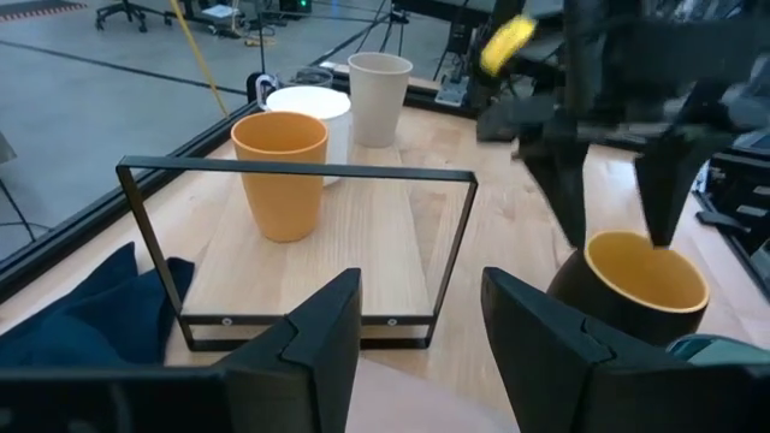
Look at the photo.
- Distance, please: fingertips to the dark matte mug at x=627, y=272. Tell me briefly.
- approx 305 millimetres
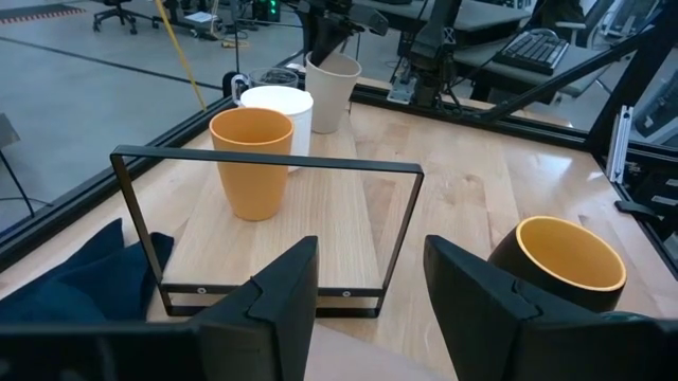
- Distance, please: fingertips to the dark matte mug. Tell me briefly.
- approx 308 millimetres
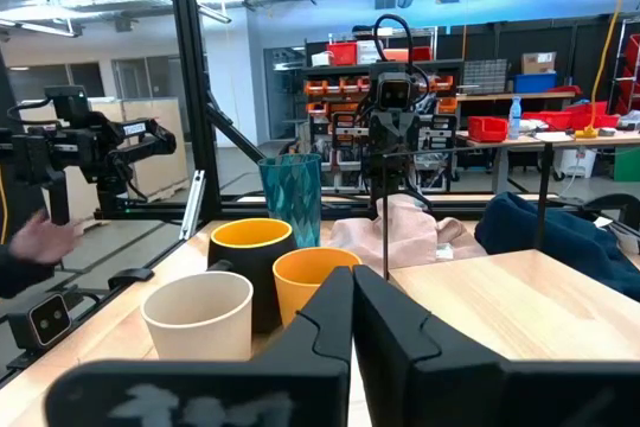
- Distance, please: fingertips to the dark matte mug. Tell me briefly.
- approx 343 millimetres
